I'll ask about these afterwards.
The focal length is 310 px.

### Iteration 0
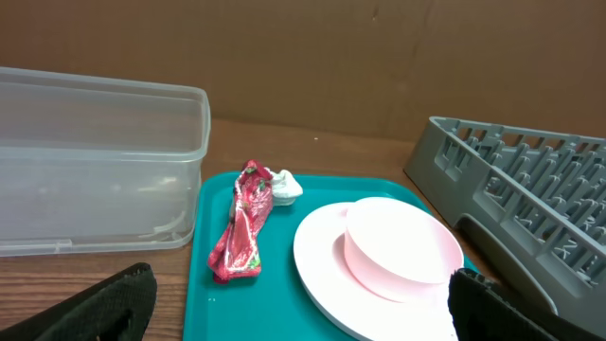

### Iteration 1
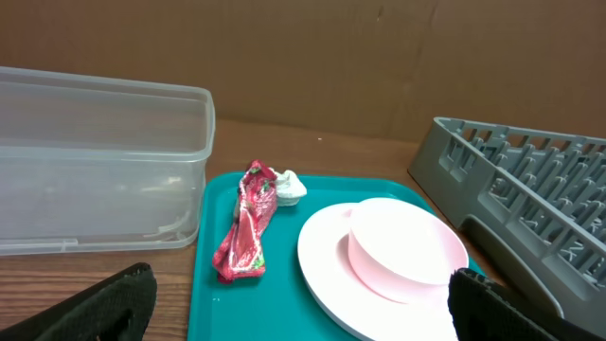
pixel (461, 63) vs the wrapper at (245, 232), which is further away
The farther one is pixel (461, 63).
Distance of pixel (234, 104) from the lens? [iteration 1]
Roughly 59.4 centimeters.
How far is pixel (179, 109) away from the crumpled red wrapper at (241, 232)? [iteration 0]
approx 20.0 centimeters
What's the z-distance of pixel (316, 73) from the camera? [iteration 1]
Somewhere near 57.9 centimeters.
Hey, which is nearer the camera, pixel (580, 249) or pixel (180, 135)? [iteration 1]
Pixel (580, 249) is closest.
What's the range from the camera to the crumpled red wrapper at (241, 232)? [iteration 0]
Close to 30.1 centimeters.
